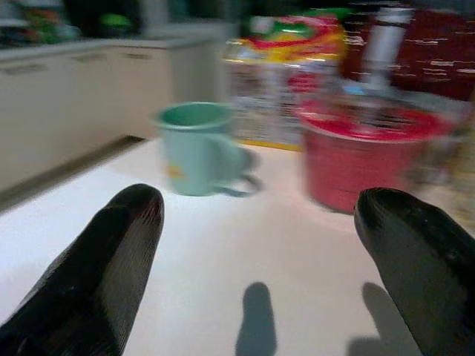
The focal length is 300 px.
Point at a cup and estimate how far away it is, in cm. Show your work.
Location: (205, 161)
Endpoints: (167, 160), (234, 143)
Size in pixels = sqrt((234 - 167)^2 + (160 - 143)^2) = 69 px
Physical size: about 7.1 cm
Depth = focal length * physical size / size in pixels = 300 * 7.1 / 69 = 30.9 cm
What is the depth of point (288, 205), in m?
0.292
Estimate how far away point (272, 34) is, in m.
0.437
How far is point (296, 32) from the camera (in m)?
0.421
